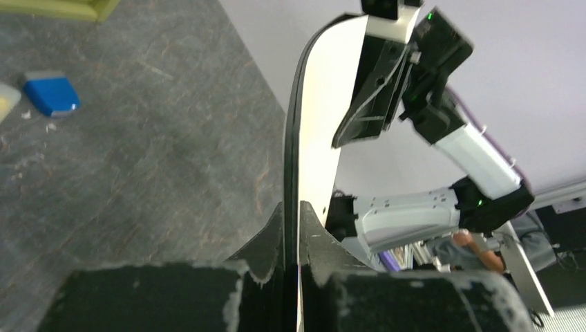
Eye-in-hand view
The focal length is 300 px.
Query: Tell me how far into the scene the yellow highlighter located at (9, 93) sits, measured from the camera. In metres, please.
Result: 0.324
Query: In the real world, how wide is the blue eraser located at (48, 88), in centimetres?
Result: 4.7
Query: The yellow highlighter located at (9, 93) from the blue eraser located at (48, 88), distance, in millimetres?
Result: 35
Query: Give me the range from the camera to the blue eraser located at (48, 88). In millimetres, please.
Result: 351
